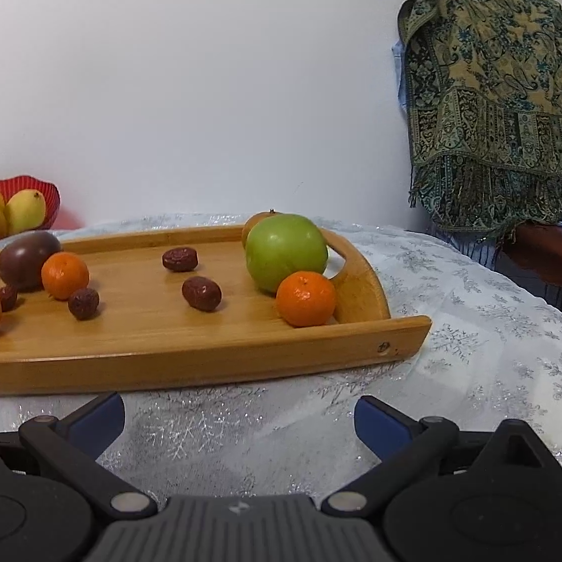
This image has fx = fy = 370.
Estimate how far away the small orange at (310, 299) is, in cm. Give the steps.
Actual size ≈ 3.8 cm
Opposite edges: (275, 299), (337, 299)
Size in the image = 337 − 275 = 62 px
Depth = focal length × actual size / size in the image = 370 × 3.8 / 62 = 22.7 cm
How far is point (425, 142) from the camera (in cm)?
61.4
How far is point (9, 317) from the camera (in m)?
0.25
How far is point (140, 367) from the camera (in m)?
0.18
